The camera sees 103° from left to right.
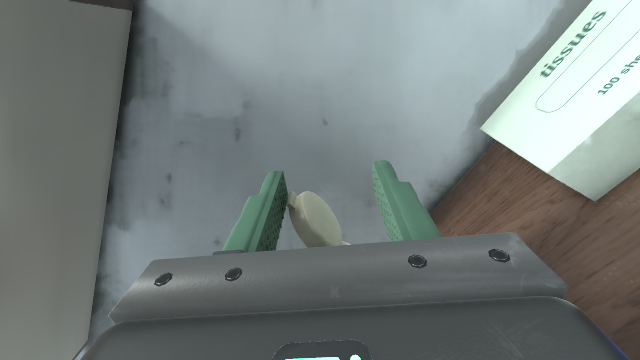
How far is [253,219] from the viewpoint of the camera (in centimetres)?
11.6

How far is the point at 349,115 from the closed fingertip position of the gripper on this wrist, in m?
0.213

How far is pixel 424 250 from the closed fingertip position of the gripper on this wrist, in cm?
9.8

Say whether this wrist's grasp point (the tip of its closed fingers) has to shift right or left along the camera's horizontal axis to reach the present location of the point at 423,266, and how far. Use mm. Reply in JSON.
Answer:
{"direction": "right", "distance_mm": 21}

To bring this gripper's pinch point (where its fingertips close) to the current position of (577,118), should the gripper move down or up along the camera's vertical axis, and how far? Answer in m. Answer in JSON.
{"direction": "up", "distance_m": 0.049}

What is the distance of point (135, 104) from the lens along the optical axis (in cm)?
35.3

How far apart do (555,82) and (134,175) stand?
1.795ft

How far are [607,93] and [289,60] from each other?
0.981 ft

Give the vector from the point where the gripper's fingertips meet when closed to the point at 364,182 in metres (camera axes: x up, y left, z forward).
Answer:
(-0.004, -0.065, 0.240)

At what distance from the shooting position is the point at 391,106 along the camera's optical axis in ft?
1.139

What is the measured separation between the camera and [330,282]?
6.5 cm

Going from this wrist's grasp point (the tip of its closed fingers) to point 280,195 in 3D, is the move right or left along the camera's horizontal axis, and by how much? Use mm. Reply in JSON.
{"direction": "left", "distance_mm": 28}

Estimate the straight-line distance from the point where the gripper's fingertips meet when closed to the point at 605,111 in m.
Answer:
0.213

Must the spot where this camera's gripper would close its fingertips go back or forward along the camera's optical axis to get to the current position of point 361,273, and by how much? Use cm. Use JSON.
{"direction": "back", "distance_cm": 9.7}

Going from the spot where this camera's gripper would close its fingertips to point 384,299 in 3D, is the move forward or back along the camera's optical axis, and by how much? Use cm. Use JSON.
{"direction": "back", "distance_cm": 10.4}

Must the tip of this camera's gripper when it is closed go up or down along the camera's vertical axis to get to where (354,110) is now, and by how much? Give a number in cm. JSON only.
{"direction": "up", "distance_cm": 9.5}

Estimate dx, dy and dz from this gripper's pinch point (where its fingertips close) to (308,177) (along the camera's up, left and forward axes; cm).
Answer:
(0.4, 2.4, 23.8)

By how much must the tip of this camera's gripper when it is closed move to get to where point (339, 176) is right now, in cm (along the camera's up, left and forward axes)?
(0.5, -2.5, 23.6)

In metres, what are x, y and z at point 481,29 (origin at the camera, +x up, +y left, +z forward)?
(0.178, -0.191, 0.303)

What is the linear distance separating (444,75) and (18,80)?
16.95 inches
